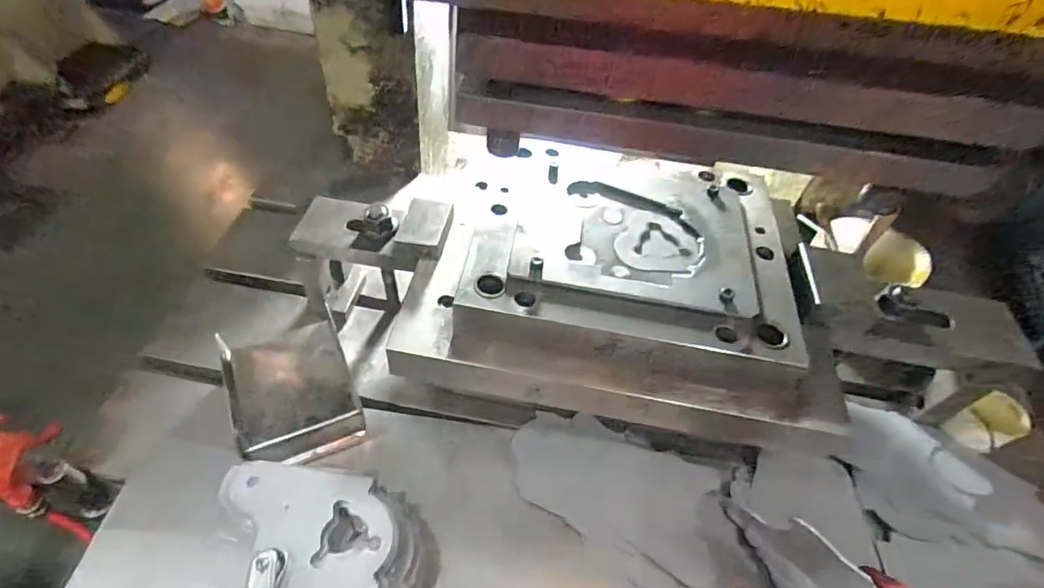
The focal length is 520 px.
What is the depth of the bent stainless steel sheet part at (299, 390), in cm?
60.1
